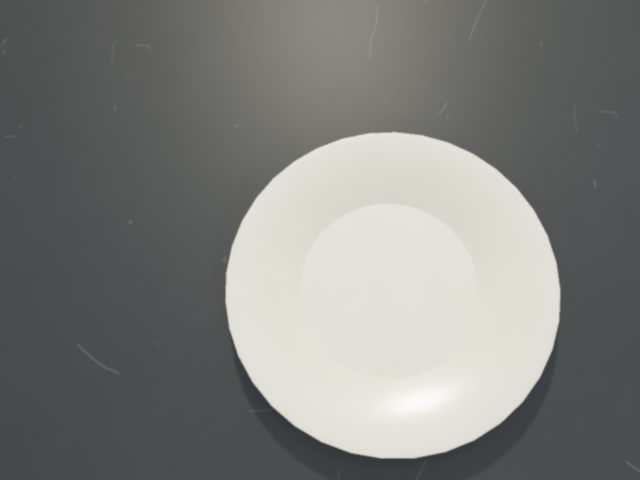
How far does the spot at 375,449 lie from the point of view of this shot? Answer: 24.0 cm
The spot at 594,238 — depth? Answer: 27.6 cm
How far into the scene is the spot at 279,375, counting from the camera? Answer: 25.4 cm
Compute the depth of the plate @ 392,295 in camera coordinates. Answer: 27.0 cm
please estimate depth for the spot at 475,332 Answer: 26.1 cm
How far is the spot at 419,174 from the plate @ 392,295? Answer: 6.0 cm
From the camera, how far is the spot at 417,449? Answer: 23.9 cm
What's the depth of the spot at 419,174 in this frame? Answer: 28.0 cm
